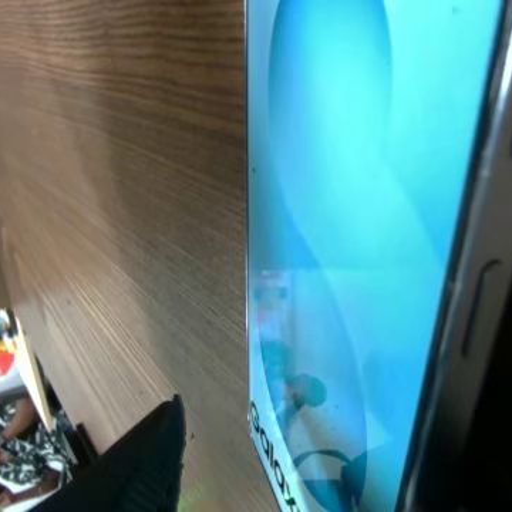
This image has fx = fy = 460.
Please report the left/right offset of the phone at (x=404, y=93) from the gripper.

Right by 1.5 centimeters.

